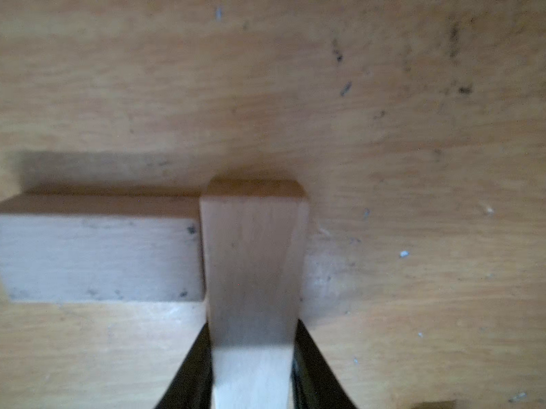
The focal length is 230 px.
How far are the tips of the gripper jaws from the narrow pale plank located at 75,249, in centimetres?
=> 6.9 centimetres.
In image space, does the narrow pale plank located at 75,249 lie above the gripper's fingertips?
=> Yes.
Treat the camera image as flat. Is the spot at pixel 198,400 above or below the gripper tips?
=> Below.
